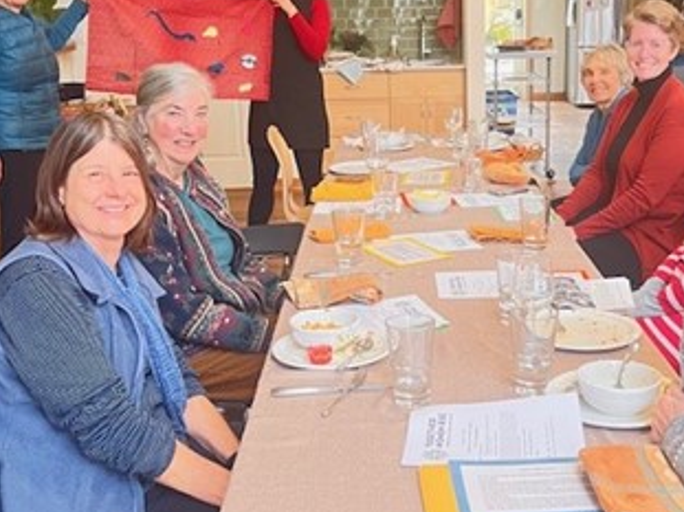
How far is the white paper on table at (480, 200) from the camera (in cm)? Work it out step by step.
Opposite edges: (453, 200), (502, 200)
Physical size ≈ 15.3 cm
Size in the image = 502 − 453 = 49 px
Focal length ≈ 970 px
Distance = focal length × physical size ÷ size in the image = 970 × 15.3 ÷ 49 = 302.9 cm
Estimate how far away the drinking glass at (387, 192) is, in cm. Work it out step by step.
Opposite edges: (386, 165), (386, 219)
Physical size ≈ 16.4 cm
Size in the image = 219 − 165 = 54 px
Distance = focal length × physical size ÷ size in the image = 970 × 16.4 ÷ 54 = 294.6 cm
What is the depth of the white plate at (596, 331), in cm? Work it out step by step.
Opposite edges: (555, 331), (639, 331)
Physical size ≈ 15.9 cm
Size in the image = 639 − 555 = 84 px
Distance = focal length × physical size ÷ size in the image = 970 × 15.9 ÷ 84 = 183.6 cm
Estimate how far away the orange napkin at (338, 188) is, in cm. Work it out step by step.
Opposite edges: (313, 191), (374, 188)
Physical size ≈ 20.3 cm
Size in the image = √((374 − 313)² + (191 − 188)²) = 61 px
Distance = focal length × physical size ÷ size in the image = 970 × 20.3 ÷ 61 = 322.8 cm
